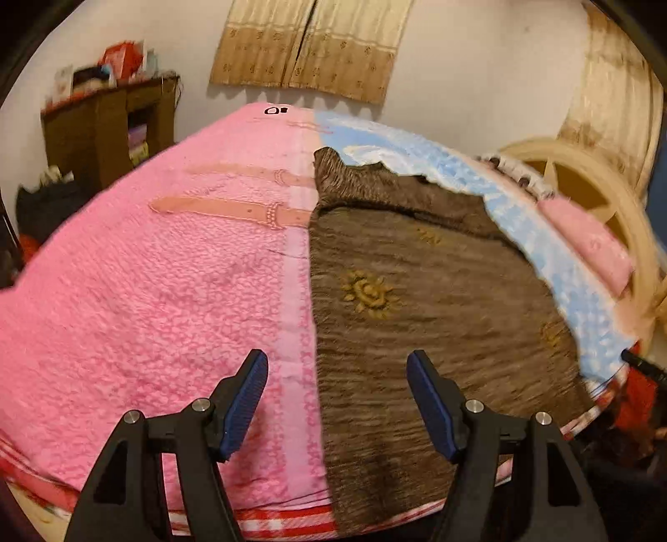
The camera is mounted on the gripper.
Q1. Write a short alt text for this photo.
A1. Gripper facing a bed with laid-out fabrics

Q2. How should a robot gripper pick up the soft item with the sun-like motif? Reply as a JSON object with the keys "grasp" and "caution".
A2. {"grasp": "pinch a folded edge gently and lift slowly", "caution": "avoid snagging or stretching the fabric"}

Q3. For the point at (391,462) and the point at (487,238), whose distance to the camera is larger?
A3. point at (487,238)

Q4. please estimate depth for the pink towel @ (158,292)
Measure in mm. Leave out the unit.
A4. 154

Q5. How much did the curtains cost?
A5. Can't tell from the photo

